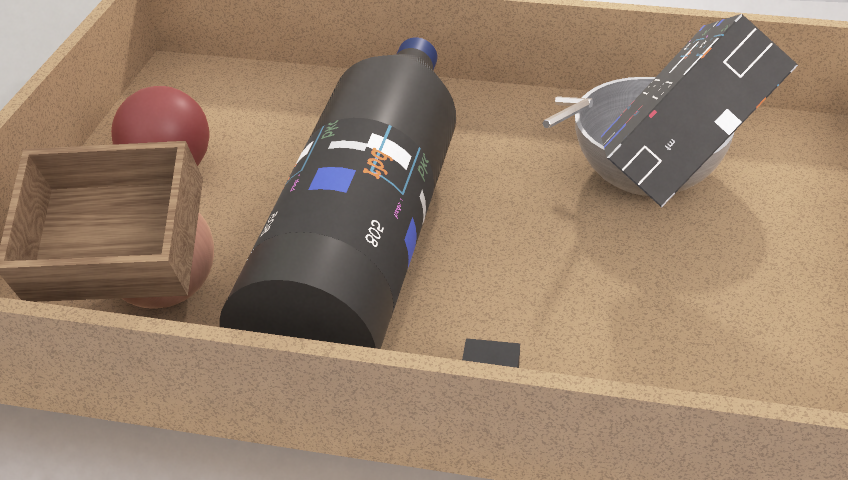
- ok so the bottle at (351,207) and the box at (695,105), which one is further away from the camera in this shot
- The bottle
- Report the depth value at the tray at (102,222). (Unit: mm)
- 651 mm
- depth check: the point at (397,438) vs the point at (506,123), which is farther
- The point at (506,123)
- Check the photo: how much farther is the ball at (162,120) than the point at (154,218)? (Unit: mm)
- 105 mm
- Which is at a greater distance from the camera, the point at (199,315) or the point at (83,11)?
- The point at (83,11)
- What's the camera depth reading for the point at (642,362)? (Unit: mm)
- 651 mm
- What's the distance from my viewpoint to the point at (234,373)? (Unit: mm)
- 581 mm
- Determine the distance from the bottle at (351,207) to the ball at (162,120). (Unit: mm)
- 193 mm
